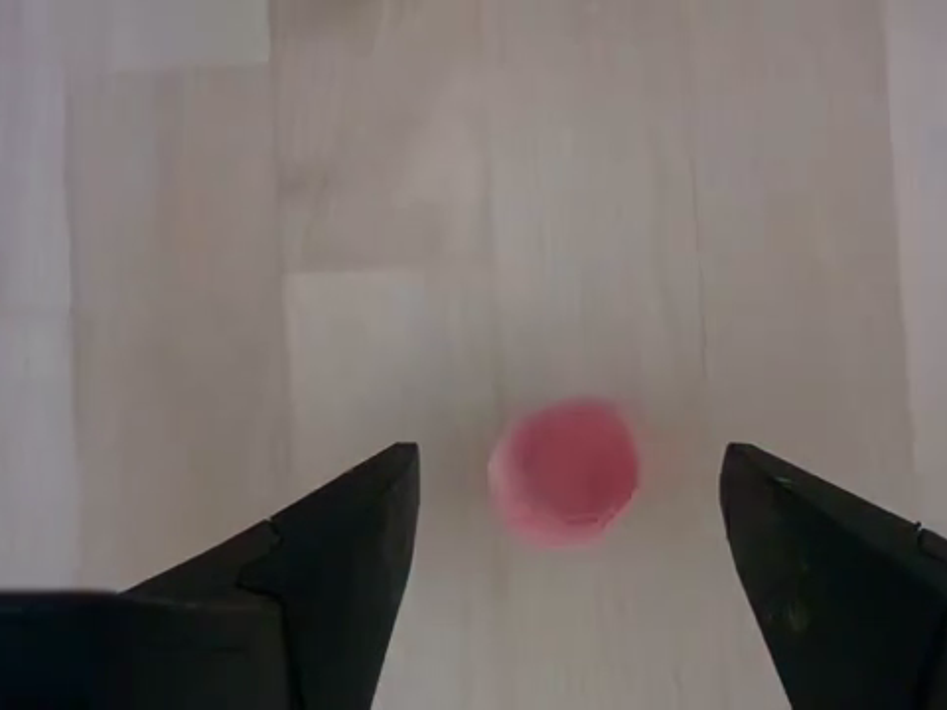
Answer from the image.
Along the gripper's pointing direction, how far is the fingertip plane from the small pink berry located at <565, 468>?
About 2.9 cm
